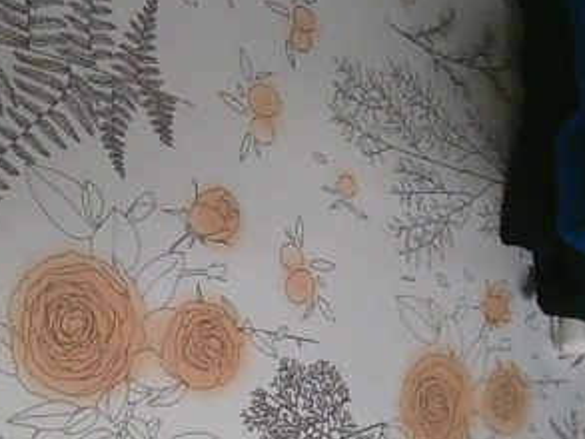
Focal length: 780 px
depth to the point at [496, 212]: 13 inches
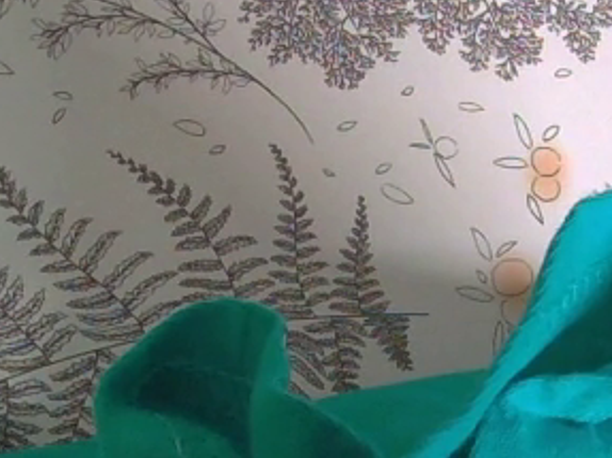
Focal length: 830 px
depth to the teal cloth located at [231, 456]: 4 inches
